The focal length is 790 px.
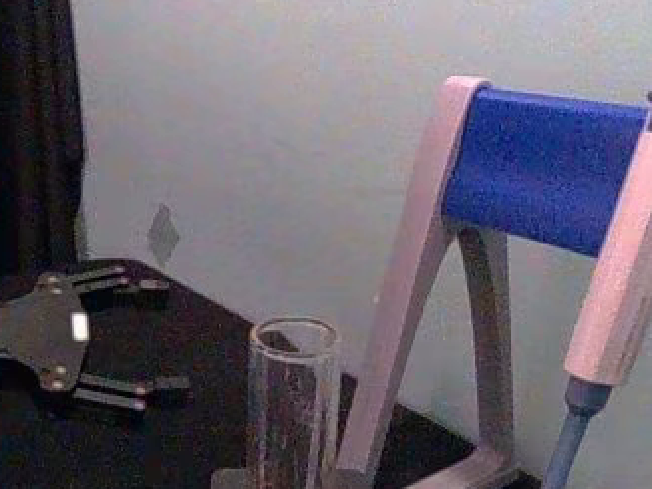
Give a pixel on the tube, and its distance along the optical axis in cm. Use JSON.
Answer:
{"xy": [293, 456], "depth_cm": 13.5}

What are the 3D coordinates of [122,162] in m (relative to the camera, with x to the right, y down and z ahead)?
(-0.253, -0.102, 0.953)

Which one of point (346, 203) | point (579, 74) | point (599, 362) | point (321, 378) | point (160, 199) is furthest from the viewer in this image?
point (160, 199)

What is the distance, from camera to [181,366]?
2.256ft

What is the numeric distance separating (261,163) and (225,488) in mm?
613

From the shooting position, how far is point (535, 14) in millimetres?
507

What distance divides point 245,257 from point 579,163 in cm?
47.0

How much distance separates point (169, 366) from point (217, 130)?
0.249m

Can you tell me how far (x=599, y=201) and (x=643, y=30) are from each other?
15.2cm

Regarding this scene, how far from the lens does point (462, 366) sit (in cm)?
60.6

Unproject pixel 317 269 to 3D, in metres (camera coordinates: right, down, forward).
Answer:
(-0.009, 0.023, 0.715)

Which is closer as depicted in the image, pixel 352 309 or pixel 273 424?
pixel 273 424

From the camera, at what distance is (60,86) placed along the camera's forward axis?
3.247ft

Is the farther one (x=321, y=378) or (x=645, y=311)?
(x=645, y=311)

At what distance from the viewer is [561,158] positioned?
1.242ft

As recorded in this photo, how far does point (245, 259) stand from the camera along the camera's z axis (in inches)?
31.33

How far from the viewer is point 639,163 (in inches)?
12.50

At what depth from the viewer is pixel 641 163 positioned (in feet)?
1.040
